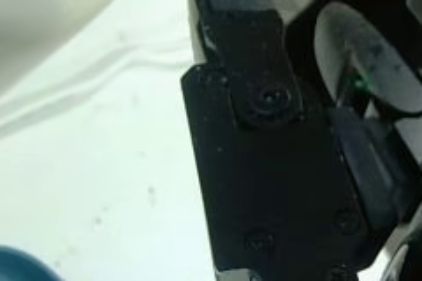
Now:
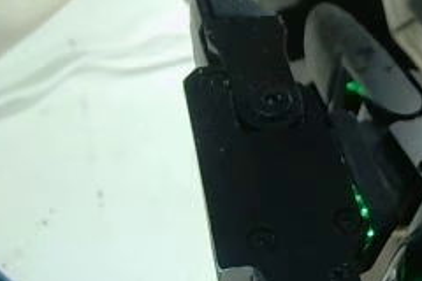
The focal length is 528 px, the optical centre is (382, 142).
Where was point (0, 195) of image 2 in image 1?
[54, 193]
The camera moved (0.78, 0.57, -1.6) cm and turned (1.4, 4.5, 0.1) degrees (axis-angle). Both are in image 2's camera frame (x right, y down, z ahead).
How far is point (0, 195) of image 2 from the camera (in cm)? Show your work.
Match in image 1: (54, 193)
Lens distortion: small
Corrected for the turn = (54, 193) rotated by (-1.4, -4.5, -0.1) degrees = (-7, 210)
Disparity in y = 210 - 195 = 15 px
Pixels from centre = 210 - 142 = 68 px
Depth = (focal length × move down - pixels from centre × move ahead) / disparity = (528 × 0.57 - 68 × (-1.6)) / 15 = (300.96 - (-108.8)) / 15 = 409.76 / 15 = 27.3 cm
